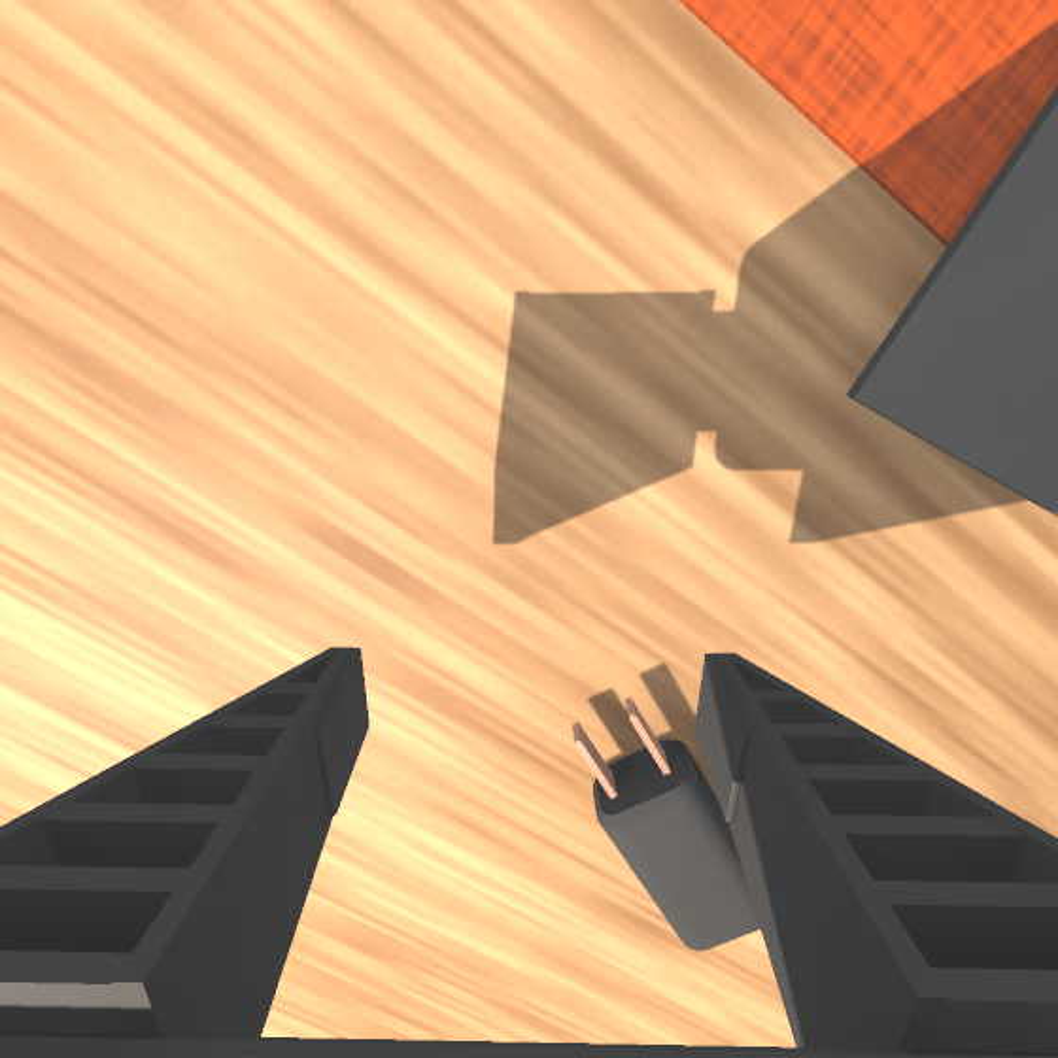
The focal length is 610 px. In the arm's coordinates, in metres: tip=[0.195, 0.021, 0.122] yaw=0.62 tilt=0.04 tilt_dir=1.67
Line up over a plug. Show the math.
Plug: pixel (673, 836)
Where the gripper would land: (529, 582)
Error right in the image ≈ 0.030 m
Error up in the image ≈ -0.049 m
Image right, in the arm's axes = (cos(yaw), sin(yaw)) = (cos(0.62), sin(0.62)) = (0.814, 0.581)
Image up, in the arm's axes = (-sin(yaw), cos(yaw)) = (-0.581, 0.814)
Move = error right · image right + error up · image up = 0.030 · (0.814, 0.581) + (-0.049) · (-0.581, 0.814) = (0.053, -0.022) m
Target = tip + move = (0.195, 0.021) + (0.053, -0.022) = (0.248, -0.001) m
Length of the move = √(0.053² + (-0.022)²) = 0.057 m
Lined up before moving (within 0.02 m)? 0.057 ≥ 0.02, so no
